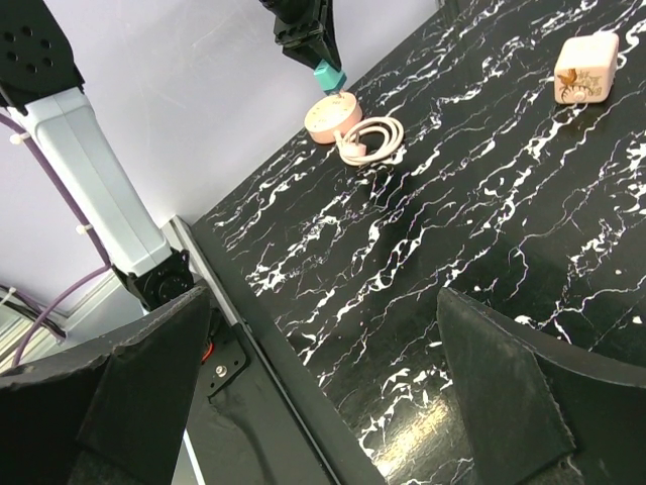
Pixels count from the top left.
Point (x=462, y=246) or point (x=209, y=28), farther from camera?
point (x=209, y=28)

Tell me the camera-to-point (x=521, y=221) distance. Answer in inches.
17.2 in

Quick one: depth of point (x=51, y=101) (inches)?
13.6 in

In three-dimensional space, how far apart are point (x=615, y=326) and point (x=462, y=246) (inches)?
6.5 in

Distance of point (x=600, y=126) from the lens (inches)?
18.1 in

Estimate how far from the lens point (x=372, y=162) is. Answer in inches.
23.9 in

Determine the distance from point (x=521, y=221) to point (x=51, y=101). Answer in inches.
18.9 in

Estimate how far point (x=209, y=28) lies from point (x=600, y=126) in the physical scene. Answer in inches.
23.3 in

